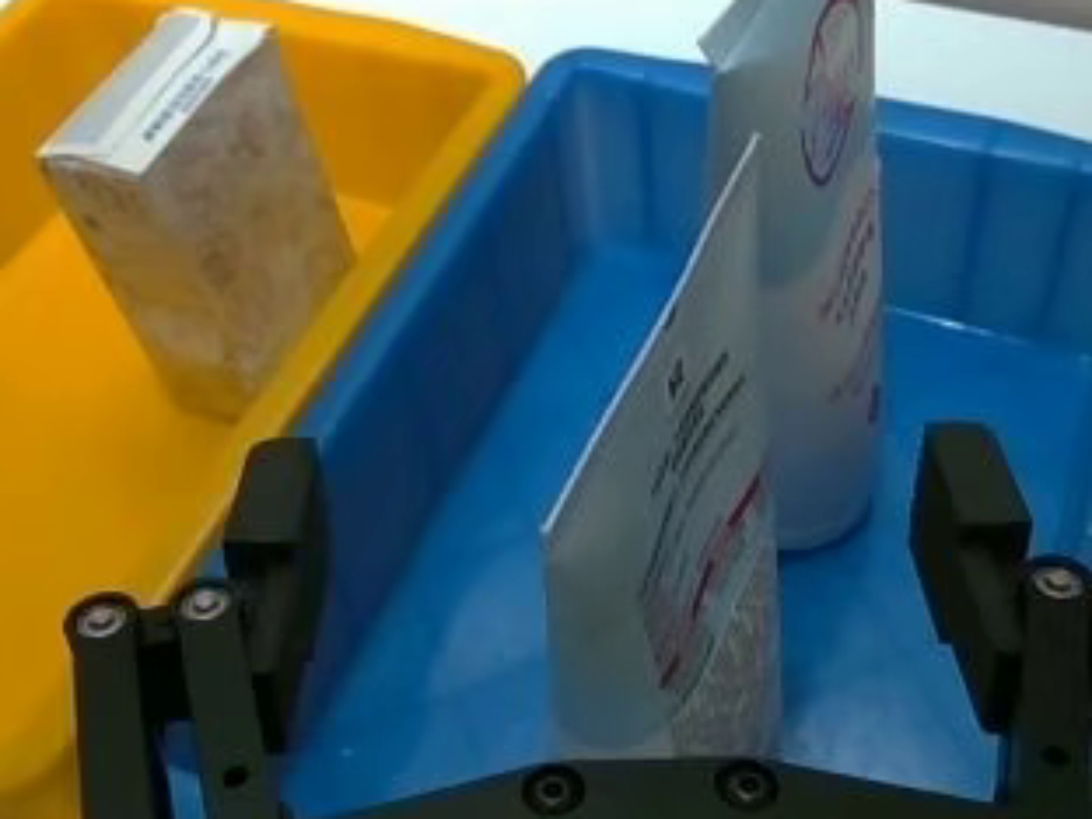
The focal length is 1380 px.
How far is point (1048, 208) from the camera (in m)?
0.361
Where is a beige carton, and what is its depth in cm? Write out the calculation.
Position in the image: (187, 204)
Edges: (98, 273), (316, 147)
Apparent size = sqrt((316 - 98)^2 + (273 - 147)^2) = 252 px
Real size: about 6.9 cm
Depth = focal length * real size / apparent size = 1380 * 6.9 / 252 = 37.8 cm
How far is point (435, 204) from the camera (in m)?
0.361
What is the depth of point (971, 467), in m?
0.174
